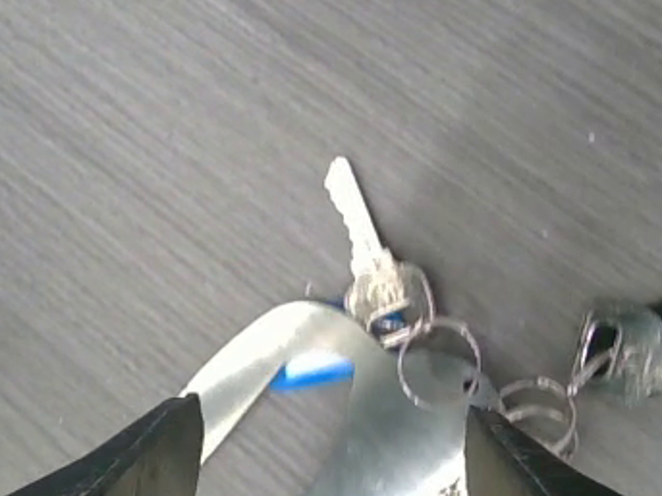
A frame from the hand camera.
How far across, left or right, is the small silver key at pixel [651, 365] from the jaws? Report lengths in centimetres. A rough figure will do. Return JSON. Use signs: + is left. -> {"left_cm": -8}
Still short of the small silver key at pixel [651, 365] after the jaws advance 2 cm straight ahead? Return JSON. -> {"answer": true}
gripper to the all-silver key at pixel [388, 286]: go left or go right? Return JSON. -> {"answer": "right"}
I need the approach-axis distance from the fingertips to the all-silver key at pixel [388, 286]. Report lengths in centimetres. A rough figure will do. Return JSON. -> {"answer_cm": 6}
